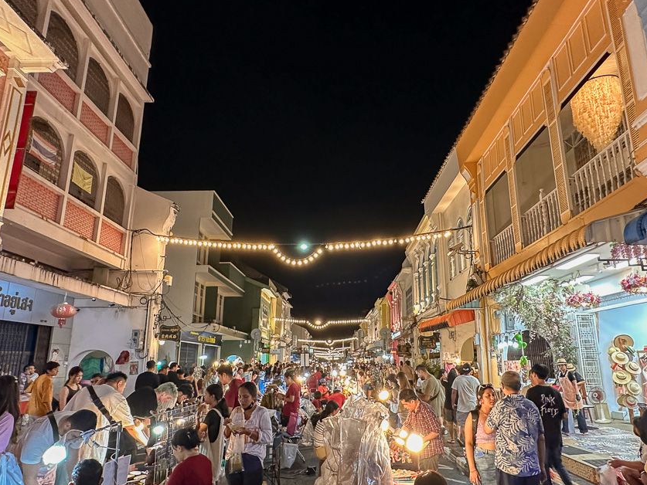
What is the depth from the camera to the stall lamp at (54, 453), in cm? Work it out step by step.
Opposite edges: (42, 455), (67, 455)
Real size across the line of sight: about 28.0 cm
Size in pixels = 67 - 42 = 25 px
Focal length: about 390 px
Distance from the camera = focal length * real size / size in pixels = 390 * 28.0 / 25 = 436.8 cm
